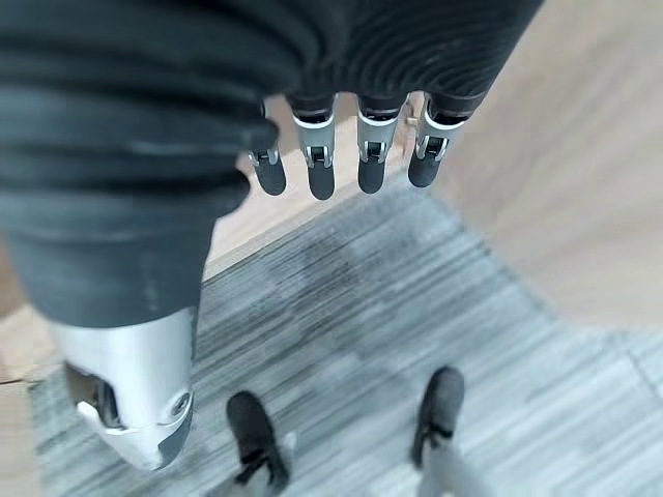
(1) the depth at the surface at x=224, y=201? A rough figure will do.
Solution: Approx. 7 cm.
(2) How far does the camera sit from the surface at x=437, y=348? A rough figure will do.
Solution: Approx. 61 cm.
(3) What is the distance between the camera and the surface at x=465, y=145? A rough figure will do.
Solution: Approx. 46 cm.
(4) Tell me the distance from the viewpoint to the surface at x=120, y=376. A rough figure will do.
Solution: Approx. 11 cm.
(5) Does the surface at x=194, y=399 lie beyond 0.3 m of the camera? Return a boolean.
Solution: True
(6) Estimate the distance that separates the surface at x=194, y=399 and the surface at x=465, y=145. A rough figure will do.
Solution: Approx. 64 cm.
